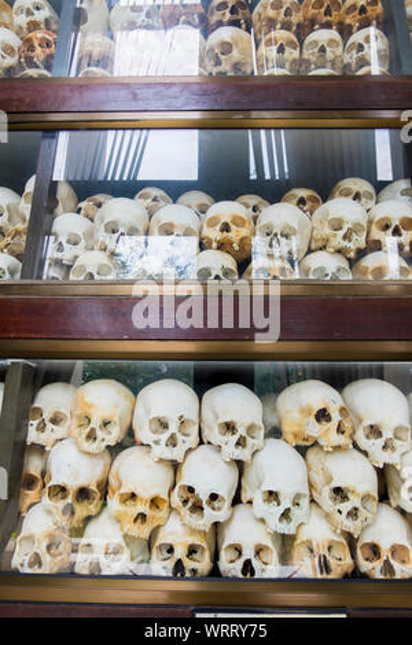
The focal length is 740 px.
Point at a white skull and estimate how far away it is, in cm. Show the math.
Pixel: (278, 486)
Edge pixels: (269, 439), (287, 534)
Size in pixels = √((287 − 269)² + (534 − 439)²) = 97 px
Actual size ≈ 18.0 cm
Distance from the camera = focal length × actual size / size in pixels = 740 × 18.0 / 97 = 137.3 cm
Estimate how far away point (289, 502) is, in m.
1.378
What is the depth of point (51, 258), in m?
1.543
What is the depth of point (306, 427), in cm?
142.5
